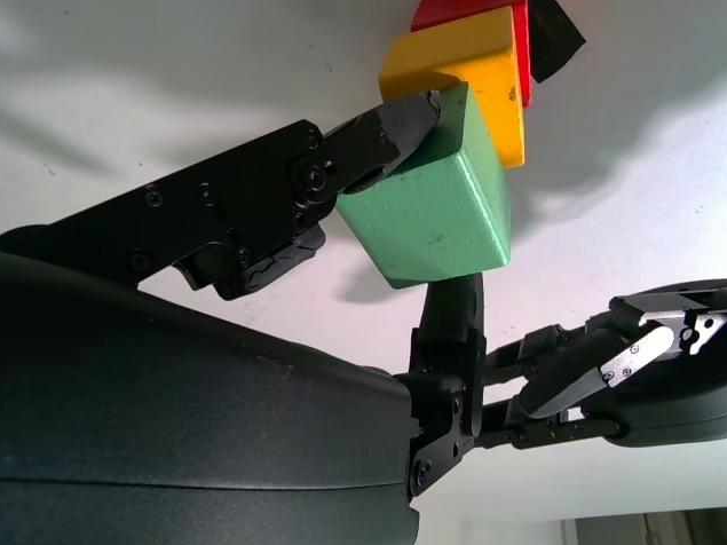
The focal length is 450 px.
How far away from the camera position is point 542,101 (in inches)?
9.87

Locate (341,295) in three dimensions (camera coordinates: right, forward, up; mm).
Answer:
(-20, 427, -22)

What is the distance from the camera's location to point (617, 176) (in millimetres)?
273

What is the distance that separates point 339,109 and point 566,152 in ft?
0.466

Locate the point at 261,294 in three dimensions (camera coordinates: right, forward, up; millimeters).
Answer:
(-102, 456, -22)

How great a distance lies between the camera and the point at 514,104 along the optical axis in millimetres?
157

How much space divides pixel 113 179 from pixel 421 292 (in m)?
0.279

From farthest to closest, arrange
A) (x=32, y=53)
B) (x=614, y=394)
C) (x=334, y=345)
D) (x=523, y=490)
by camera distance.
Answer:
(x=523, y=490), (x=334, y=345), (x=32, y=53), (x=614, y=394)

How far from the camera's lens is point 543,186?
0.290 m

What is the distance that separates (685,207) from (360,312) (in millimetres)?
275

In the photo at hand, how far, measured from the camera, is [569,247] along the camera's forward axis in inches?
12.68

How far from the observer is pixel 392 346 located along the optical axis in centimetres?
47.0

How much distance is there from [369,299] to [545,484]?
1.444 ft

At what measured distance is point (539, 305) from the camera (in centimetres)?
37.3

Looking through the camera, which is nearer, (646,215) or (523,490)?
(646,215)

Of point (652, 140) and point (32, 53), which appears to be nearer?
point (652, 140)

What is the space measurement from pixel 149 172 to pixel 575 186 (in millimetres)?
320

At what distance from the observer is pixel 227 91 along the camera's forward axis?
0.293 metres

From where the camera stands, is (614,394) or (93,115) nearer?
(614,394)

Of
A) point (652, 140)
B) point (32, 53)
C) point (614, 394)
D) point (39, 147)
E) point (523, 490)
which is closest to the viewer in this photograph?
point (614, 394)

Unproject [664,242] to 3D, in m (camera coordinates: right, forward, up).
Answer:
(0.205, 0.299, 0.021)

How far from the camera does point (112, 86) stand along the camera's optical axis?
31.2cm

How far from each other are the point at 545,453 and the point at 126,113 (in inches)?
22.97
